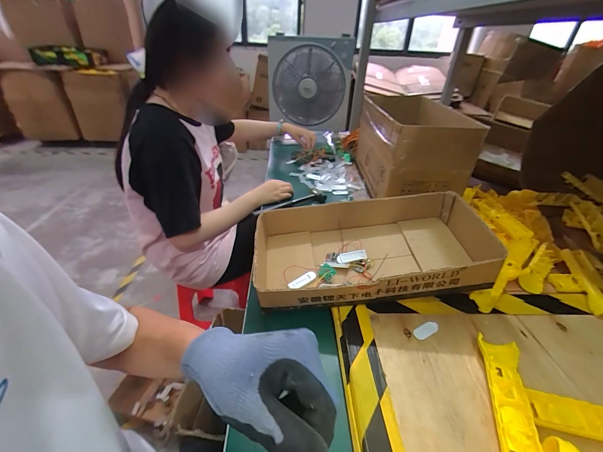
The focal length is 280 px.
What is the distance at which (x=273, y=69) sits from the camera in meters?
1.31

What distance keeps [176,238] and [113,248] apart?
4.984 feet

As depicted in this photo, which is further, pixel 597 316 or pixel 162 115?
pixel 162 115

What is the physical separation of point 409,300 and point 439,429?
202 mm

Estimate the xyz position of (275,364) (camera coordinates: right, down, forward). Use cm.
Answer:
(-1.8, 9.5, 19.1)

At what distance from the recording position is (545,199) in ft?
2.38

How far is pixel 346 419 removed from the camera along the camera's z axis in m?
0.36

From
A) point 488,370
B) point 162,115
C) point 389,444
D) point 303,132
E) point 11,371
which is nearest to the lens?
point 11,371

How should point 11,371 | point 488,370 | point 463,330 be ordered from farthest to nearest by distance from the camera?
1. point 463,330
2. point 488,370
3. point 11,371

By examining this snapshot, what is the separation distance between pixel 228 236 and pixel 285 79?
0.85m

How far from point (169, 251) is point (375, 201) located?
0.60 m

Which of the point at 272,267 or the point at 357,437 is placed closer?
the point at 357,437

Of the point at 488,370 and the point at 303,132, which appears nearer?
the point at 488,370

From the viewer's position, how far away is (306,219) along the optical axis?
0.63m

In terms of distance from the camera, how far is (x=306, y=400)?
178mm

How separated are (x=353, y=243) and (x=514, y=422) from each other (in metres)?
0.36

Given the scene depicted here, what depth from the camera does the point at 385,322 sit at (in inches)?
18.83

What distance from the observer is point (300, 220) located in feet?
2.08

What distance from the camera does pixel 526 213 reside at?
739 mm

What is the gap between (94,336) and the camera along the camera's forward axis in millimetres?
285

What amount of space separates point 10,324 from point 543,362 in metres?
0.65

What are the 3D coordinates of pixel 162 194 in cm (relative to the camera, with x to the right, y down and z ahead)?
(-33.9, -7.8, 68.4)

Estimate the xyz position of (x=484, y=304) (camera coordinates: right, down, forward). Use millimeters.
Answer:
(333, 142, 509)
